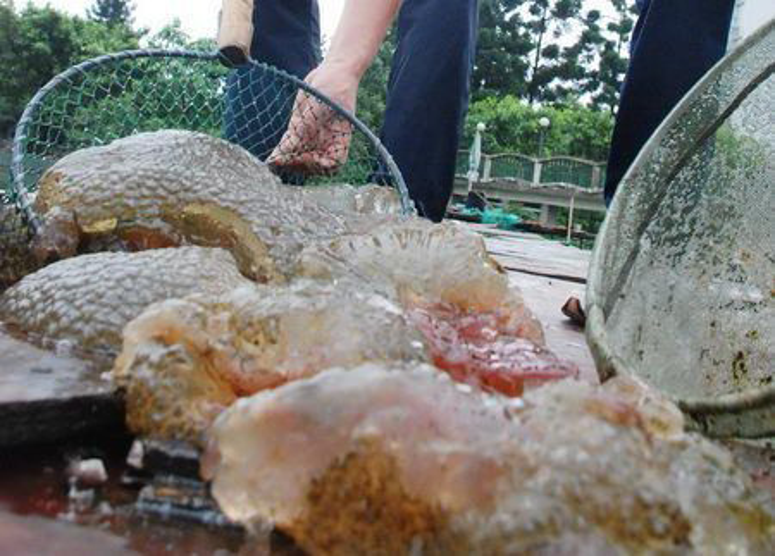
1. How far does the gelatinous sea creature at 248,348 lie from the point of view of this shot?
About 78.9 cm
